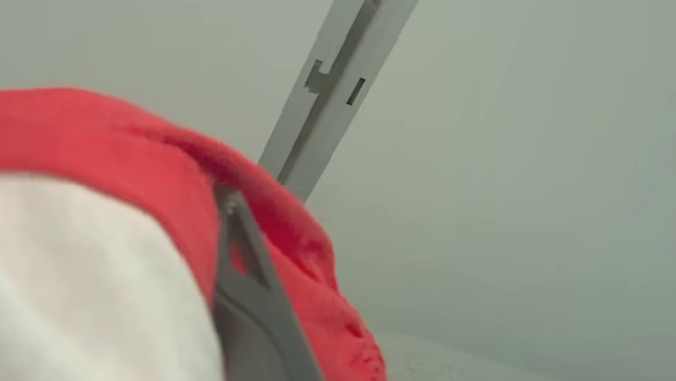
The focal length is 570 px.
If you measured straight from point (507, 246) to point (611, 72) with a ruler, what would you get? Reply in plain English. Between point (507, 246) and point (611, 72), the distance is 25.7 cm.
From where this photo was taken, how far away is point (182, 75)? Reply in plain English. As far as I can tell, point (182, 75) is 66.5 cm from the camera.
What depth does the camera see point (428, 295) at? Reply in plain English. Point (428, 295) lies at roughly 89.6 cm from the camera.
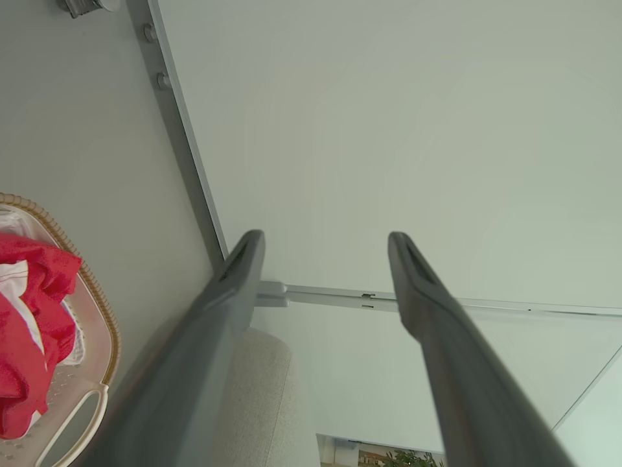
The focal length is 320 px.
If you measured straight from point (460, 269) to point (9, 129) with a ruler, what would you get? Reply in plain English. Between point (460, 269) and point (9, 129), the distance is 94.6 cm.
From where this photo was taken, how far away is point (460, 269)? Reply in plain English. As far as I can tell, point (460, 269) is 81.1 cm from the camera.
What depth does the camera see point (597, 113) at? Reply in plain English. Point (597, 113) lies at roughly 54.8 cm from the camera.
